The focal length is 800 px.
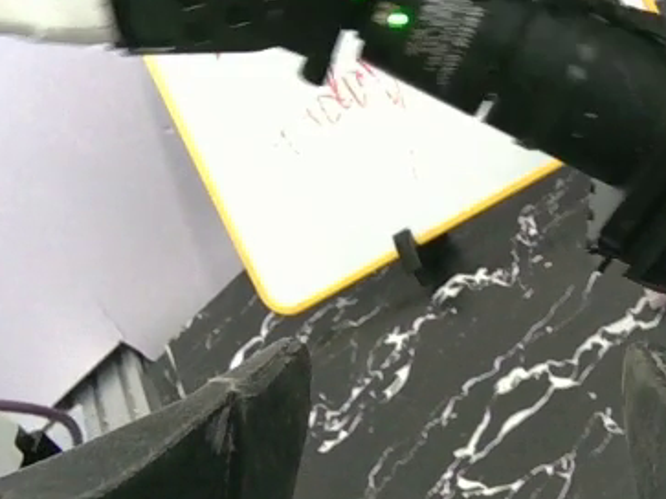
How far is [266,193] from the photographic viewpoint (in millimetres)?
607

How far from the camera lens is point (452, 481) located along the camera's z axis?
42.6 cm

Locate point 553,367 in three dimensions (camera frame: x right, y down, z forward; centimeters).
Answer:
(12.2, 6.6, 42.9)

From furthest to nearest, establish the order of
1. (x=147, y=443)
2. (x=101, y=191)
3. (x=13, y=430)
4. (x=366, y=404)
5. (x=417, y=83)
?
(x=101, y=191), (x=366, y=404), (x=13, y=430), (x=417, y=83), (x=147, y=443)

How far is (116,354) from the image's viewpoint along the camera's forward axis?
2.609 ft

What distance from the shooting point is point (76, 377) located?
2.591 ft

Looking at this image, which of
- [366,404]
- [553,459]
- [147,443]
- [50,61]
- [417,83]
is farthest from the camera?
[50,61]

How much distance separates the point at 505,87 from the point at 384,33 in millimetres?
43

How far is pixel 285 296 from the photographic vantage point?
0.608 m

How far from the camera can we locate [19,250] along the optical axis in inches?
28.98

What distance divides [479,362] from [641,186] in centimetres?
23.2

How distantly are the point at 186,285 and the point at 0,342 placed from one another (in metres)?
0.158

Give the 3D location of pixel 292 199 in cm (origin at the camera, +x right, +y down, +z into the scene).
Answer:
(-2.6, -3.6, 59.7)

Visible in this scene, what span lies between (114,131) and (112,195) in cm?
5.7

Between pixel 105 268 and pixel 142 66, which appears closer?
pixel 142 66

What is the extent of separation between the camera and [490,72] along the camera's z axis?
0.846ft

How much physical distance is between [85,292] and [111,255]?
40 mm

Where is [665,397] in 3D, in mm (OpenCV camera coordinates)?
(46, 21, 105)

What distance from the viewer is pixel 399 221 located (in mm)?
557

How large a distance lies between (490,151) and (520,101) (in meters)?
0.261

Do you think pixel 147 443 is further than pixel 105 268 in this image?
No

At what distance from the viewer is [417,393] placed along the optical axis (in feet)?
1.607
